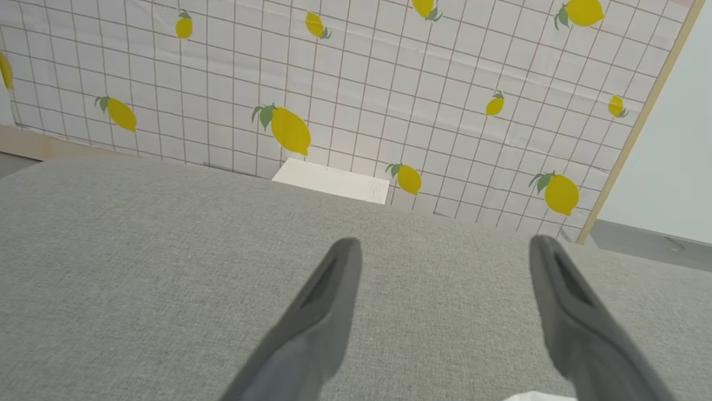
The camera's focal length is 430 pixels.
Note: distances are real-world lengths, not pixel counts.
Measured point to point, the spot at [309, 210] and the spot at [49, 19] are 786 mm apart.
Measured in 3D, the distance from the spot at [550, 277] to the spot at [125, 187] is 363 mm.
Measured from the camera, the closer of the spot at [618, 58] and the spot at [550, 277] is the spot at [550, 277].
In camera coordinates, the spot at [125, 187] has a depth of 369 mm.
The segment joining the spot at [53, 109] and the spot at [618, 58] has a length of 1120 mm.
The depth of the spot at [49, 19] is 861 mm.
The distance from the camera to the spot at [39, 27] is 873 mm.
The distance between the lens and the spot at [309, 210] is 374 mm.
